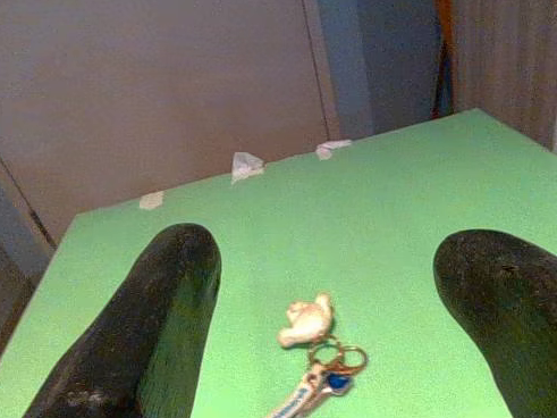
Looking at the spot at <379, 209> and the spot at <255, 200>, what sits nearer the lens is the spot at <379, 209>.
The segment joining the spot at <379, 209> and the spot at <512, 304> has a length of 40.6 cm.
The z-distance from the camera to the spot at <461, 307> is 9.3 cm.
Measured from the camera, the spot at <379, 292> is 36.8 cm away.
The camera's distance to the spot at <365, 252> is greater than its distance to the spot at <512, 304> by 34.3 cm.
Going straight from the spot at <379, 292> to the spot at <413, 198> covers 14.6 cm.
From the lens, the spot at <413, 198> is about 47.5 cm away.
